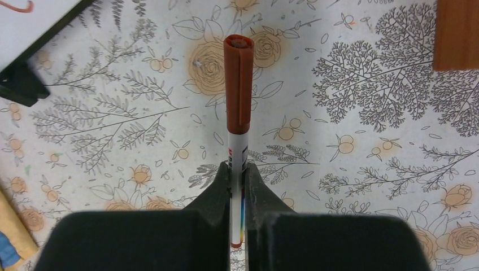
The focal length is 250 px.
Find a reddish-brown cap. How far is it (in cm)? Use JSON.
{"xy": [238, 44], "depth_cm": 9.3}
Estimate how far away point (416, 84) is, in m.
0.173
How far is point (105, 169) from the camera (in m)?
0.228
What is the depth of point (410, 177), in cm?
18.8
